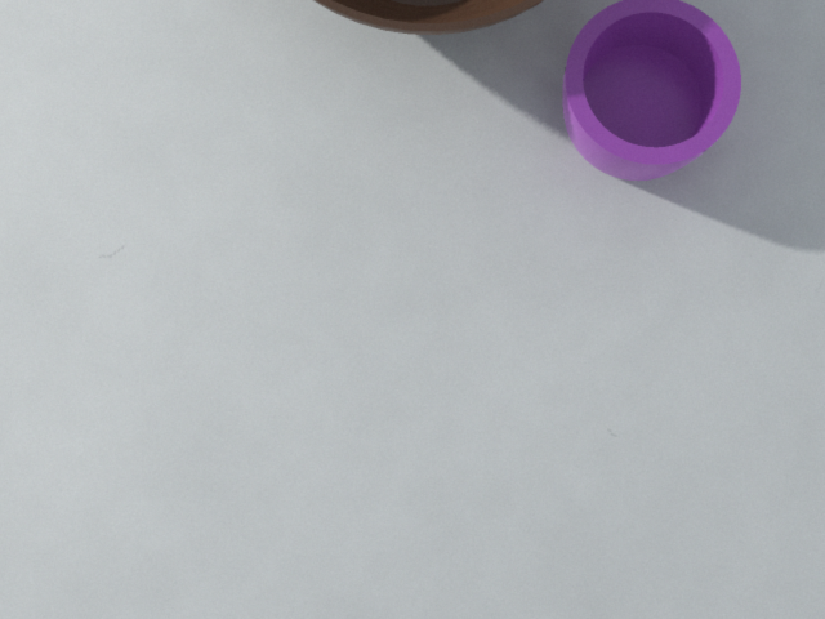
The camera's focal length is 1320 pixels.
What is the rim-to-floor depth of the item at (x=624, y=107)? 20mm.
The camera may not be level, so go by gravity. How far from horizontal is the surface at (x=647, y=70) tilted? 0°.
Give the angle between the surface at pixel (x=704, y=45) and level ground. 86°.
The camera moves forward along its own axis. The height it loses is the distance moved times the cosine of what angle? 9°.
